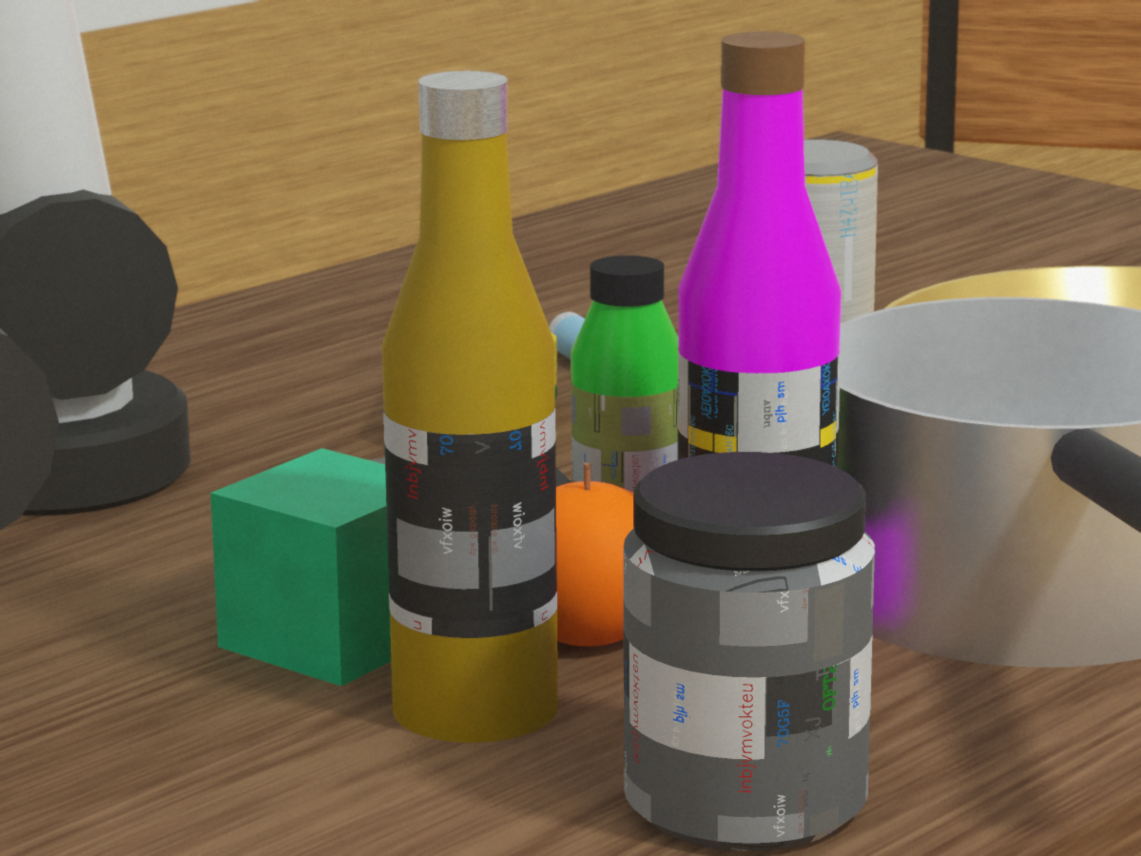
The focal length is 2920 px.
> Compute the depth of the cube at x=305, y=566 in camera coordinates.
about 107.4cm
> Find the depth of the spot at x=469, y=166.
about 98.1cm
> Of the two, the jar at x=747, y=650 and the spot at x=877, y=537, which one is farther back?
the spot at x=877, y=537
